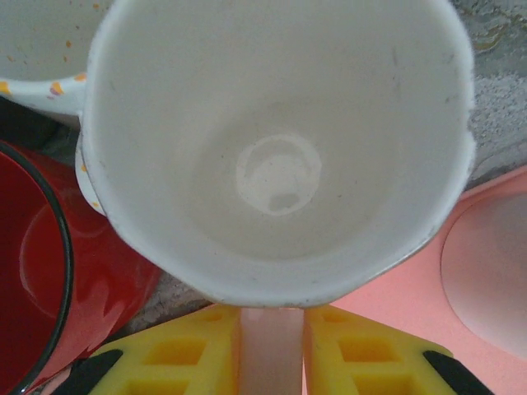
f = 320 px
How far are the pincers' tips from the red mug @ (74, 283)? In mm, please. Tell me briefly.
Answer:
My estimate: 58 mm.
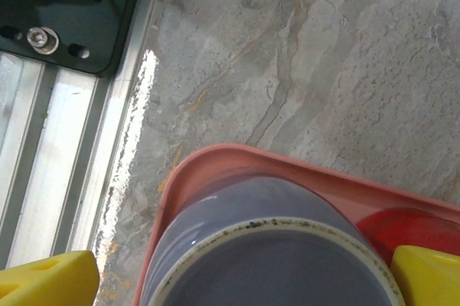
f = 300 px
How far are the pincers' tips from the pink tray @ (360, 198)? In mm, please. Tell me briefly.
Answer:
My estimate: 96 mm.
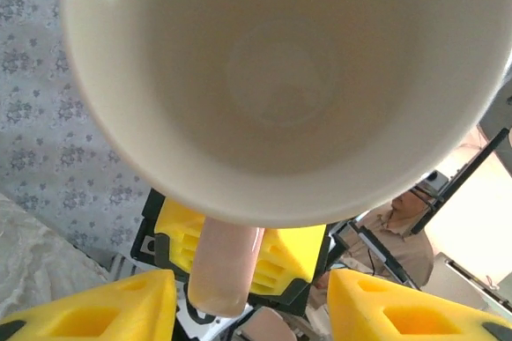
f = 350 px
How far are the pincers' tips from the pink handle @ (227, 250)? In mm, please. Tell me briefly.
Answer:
My estimate: 18 mm.
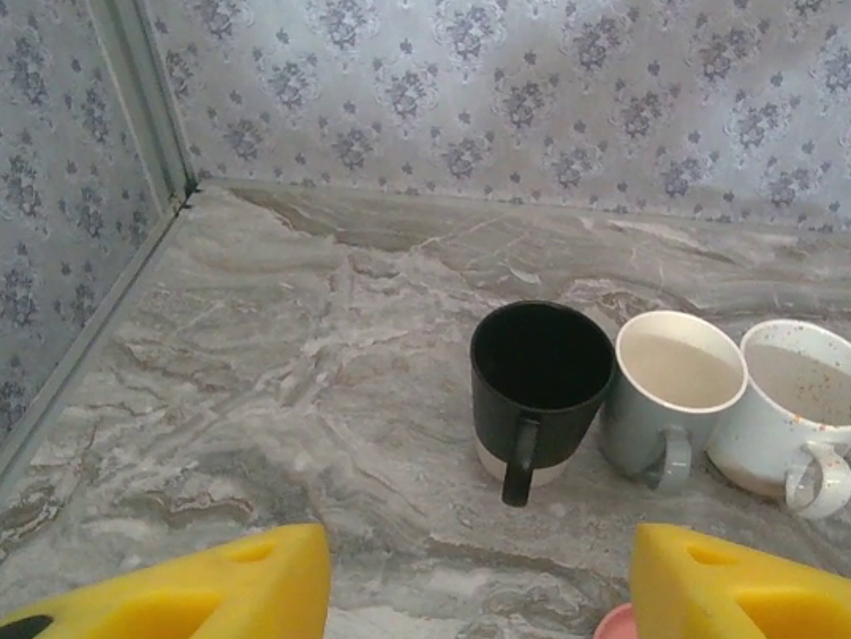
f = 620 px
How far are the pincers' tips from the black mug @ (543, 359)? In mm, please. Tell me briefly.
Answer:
My estimate: 326 mm.
